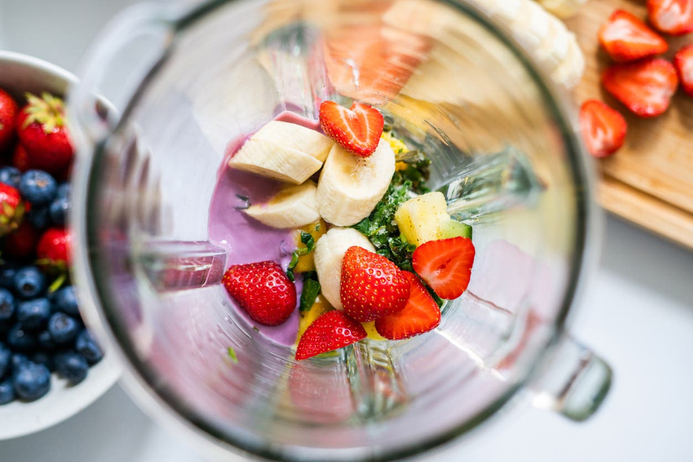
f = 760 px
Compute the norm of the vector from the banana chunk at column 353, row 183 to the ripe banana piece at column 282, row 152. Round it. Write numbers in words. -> three centimetres
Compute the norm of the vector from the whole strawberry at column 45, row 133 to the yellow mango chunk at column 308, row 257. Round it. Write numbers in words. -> fourteen centimetres
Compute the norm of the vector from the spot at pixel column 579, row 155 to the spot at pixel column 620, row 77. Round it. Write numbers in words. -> twenty centimetres
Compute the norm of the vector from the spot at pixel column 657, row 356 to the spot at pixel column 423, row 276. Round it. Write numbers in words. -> twenty-one centimetres
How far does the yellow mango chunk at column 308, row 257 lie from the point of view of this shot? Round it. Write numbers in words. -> thirty-one centimetres
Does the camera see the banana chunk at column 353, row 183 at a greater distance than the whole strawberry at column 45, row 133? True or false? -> false
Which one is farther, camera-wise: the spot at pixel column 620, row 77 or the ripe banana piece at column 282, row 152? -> the spot at pixel column 620, row 77
